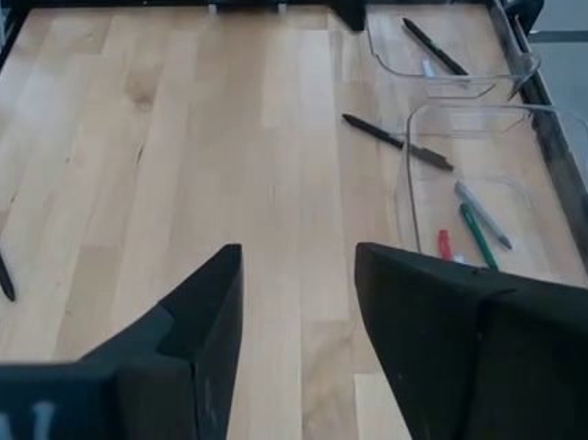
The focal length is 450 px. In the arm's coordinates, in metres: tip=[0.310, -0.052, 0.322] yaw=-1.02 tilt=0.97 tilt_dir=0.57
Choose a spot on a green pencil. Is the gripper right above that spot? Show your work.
Green pencil: pixel (465, 211)
Where the gripper would land: (289, 434)
Offset right in the picture ≈ 0.201 m
Offset up in the picture ≈ 0.216 m
Picture right, in the arm's axes = (cos(yaw), sin(yaw)) = (cos(-1.02), sin(-1.02)) = (0.523, -0.852)
Picture up, in the arm's axes = (-sin(yaw), cos(yaw)) = (0.852, 0.523)
Move = offset right × picture right + offset up × picture up = 0.201 × (0.523, -0.852) + 0.216 × (0.852, 0.523) = (0.289, -0.058) m
Target = tip + move = (0.310, -0.052) + (0.289, -0.058) = (0.599, -0.110) m
Distance to move = √(0.289² + (-0.058)²) = 0.295 m
Lined up (within 0.02 m)? 0.295 ≥ 0.02, so no
